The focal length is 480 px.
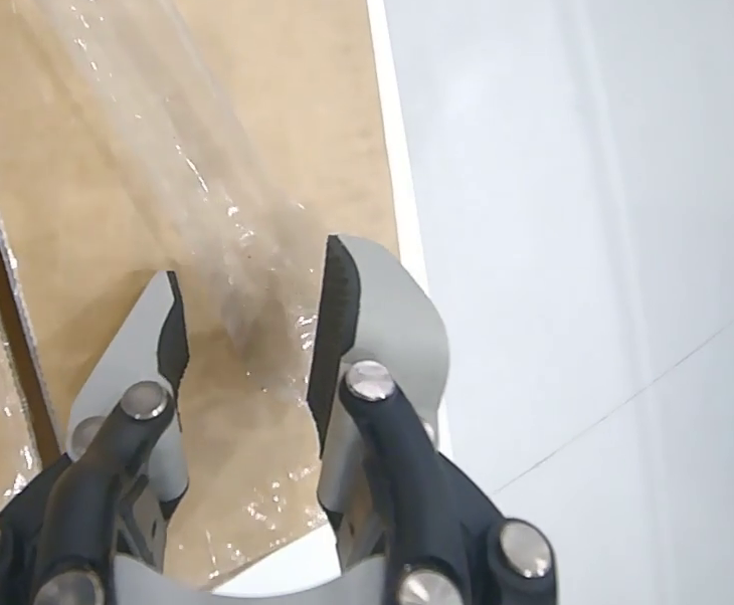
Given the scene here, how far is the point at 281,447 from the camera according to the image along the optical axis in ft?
0.474

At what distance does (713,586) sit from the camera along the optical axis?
1998 millimetres

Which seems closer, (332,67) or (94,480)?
(94,480)

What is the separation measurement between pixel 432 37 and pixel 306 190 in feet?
3.512

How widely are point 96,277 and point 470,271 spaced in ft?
3.734

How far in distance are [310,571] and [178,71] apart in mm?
353

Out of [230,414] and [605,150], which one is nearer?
[230,414]

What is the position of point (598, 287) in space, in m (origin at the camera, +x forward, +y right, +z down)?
(1.421, 0.605, -0.031)

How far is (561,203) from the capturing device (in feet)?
4.286

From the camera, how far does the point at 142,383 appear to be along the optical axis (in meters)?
0.081

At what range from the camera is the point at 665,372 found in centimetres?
161.9

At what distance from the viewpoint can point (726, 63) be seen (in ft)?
5.053

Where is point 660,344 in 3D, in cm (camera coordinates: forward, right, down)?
(158.5, 83.8, 12.7)

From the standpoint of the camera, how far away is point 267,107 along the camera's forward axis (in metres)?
0.127

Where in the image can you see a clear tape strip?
(97, 25)

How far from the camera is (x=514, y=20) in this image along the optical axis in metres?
1.144

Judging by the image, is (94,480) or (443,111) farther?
(443,111)

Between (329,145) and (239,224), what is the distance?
37mm
